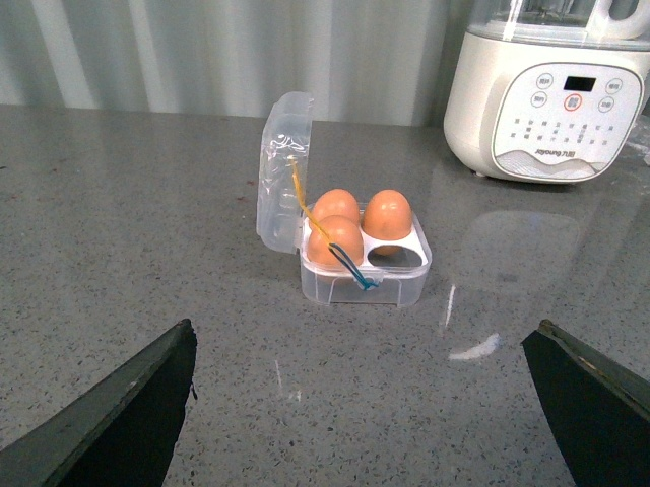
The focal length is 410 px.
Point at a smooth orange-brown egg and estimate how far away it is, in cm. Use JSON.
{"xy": [387, 215], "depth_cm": 32.2}
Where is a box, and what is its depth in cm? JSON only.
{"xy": [398, 274], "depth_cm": 28.8}
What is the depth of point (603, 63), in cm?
41.7
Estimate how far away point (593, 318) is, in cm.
30.8
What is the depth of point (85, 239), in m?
0.367
